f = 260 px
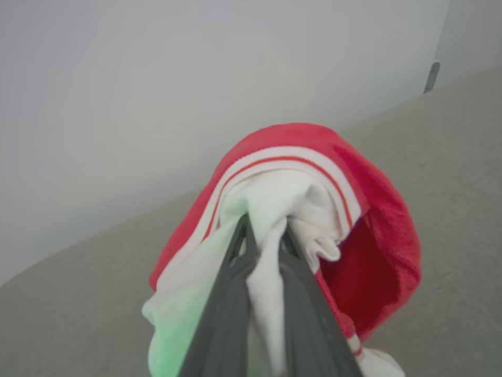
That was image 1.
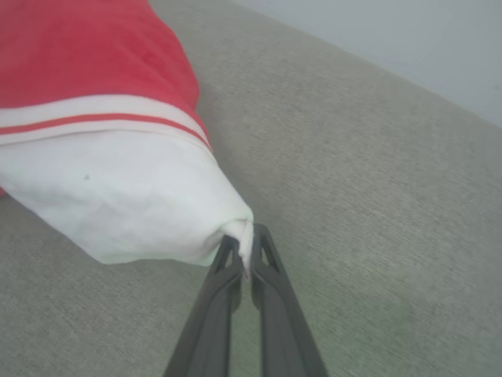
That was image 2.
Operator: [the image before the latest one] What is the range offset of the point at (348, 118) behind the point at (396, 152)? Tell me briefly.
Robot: About 233mm further away.
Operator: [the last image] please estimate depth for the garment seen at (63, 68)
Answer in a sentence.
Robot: It's roughly 110mm from the lens.
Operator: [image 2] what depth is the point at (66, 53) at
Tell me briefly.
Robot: About 113mm.
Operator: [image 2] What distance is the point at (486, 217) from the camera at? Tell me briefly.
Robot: Approximately 196mm.
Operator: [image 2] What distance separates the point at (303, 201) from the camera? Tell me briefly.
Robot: 181mm.
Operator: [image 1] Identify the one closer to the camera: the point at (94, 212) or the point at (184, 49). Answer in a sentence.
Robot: The point at (184, 49) is closest.
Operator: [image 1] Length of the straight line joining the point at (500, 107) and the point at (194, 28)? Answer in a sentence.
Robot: It comes to 485mm.
